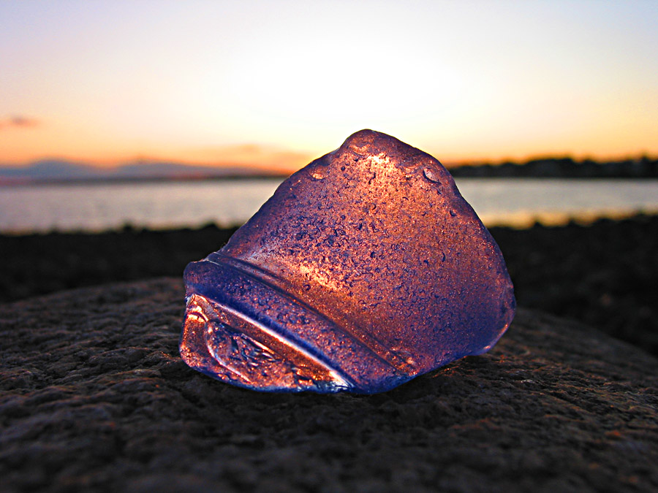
Camera-to-point 197,297 range?
(1) 5.4 in
(2) 2.7 in
(3) 1.3 in
(4) 0.7 in
Answer: 2
I need to know if the sea glass @ 349,279 is closer than 3 in to the camera.
(1) Yes
(2) No
Answer: 1
Tell me if point 254,279 is nearer to the camera than 5 in.
(1) Yes
(2) No
Answer: 1
Estimate depth: point 447,188.
(1) 2.7 in
(2) 7.9 in
(3) 4.6 in
(4) 1.6 in
Answer: 1
